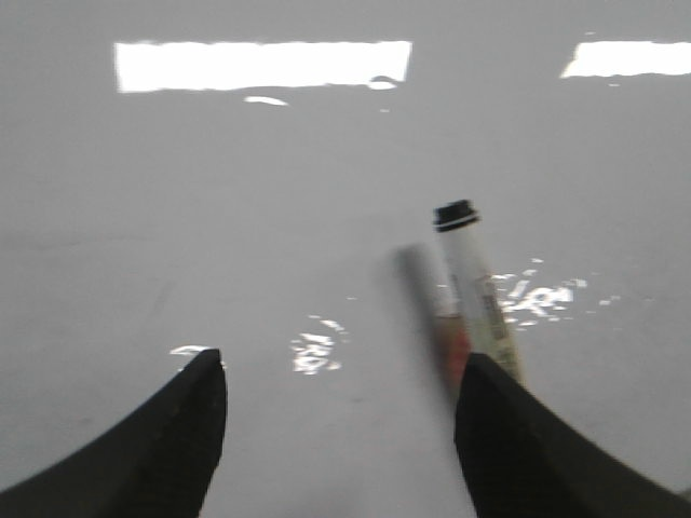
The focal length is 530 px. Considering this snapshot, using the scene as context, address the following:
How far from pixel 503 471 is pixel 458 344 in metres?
0.129

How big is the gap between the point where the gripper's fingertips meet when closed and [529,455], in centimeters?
4.6

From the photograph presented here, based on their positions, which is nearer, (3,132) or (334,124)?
(3,132)

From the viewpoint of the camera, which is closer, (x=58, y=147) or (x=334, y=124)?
(x=58, y=147)

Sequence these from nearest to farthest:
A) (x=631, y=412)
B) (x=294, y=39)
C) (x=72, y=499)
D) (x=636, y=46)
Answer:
(x=72, y=499)
(x=294, y=39)
(x=631, y=412)
(x=636, y=46)

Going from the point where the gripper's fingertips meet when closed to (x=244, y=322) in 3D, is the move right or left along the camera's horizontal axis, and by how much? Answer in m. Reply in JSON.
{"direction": "left", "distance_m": 0.035}

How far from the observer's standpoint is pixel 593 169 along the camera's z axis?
0.259 metres

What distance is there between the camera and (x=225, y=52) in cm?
19.6

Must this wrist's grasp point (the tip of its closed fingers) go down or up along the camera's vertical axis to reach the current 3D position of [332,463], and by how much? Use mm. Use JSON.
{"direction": "down", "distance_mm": 48}

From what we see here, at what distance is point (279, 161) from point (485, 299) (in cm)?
9.4

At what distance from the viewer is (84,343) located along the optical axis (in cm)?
16.7

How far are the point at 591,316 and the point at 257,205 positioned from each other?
16.1 centimetres

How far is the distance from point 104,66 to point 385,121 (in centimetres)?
10.5

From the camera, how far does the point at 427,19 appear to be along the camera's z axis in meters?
0.233

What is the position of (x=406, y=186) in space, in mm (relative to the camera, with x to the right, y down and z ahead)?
(25, -21, 218)

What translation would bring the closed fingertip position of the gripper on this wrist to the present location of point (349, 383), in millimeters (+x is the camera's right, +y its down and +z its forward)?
(2, 21, 81)

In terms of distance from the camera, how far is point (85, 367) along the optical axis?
16.6cm

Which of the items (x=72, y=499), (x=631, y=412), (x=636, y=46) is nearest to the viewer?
(x=72, y=499)

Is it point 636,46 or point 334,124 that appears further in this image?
point 636,46

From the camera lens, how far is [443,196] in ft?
0.736

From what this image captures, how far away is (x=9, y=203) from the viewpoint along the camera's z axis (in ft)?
0.538

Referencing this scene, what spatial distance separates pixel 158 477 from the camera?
71 mm

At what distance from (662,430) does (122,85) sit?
0.275 meters

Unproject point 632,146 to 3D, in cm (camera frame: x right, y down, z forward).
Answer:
(14.4, -4.6, 27.1)

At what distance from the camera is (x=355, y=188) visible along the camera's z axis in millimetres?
209

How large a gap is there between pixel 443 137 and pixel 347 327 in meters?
0.092

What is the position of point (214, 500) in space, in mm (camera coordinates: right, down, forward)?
(-43, 86, 176)
